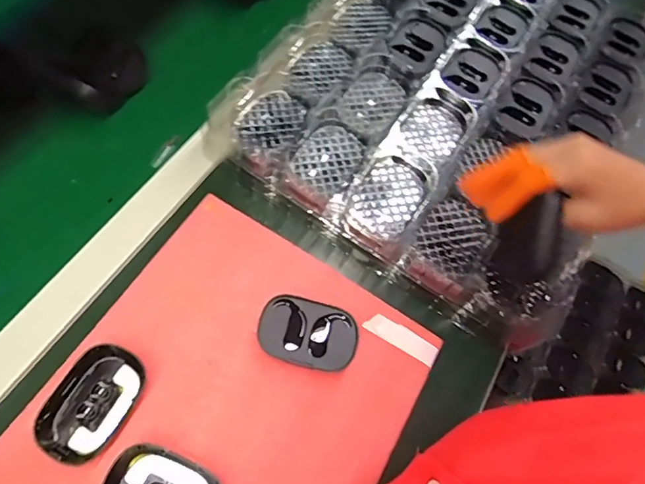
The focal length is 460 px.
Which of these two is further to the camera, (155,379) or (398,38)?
(398,38)

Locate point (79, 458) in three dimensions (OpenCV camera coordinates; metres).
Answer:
(-0.182, 0.162, 0.346)

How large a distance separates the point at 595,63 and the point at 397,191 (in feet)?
1.104

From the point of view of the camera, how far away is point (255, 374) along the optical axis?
405 millimetres

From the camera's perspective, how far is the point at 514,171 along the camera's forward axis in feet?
1.216

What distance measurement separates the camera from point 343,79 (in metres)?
0.514

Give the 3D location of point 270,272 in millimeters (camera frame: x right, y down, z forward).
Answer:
(-49, 28, 439)

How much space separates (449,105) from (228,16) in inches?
13.32

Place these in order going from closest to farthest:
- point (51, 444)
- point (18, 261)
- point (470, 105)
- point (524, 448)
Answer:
point (524, 448) < point (51, 444) < point (18, 261) < point (470, 105)

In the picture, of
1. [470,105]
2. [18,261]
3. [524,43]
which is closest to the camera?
[18,261]

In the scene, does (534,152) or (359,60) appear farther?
(359,60)

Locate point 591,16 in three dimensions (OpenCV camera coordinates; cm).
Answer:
(36.2, -30.5, 62.6)

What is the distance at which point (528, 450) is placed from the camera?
0.275m

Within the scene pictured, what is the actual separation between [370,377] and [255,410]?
10.6 centimetres

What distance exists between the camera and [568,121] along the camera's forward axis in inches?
21.20

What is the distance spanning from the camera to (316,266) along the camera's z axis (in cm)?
44.8

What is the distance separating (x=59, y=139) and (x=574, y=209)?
50.3 cm

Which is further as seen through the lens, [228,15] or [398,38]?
[228,15]

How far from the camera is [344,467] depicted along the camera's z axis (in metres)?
0.394

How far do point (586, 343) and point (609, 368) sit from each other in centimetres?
2.6

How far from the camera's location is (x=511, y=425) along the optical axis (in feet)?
0.989

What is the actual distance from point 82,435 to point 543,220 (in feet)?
1.351

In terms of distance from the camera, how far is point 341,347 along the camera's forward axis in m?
0.412
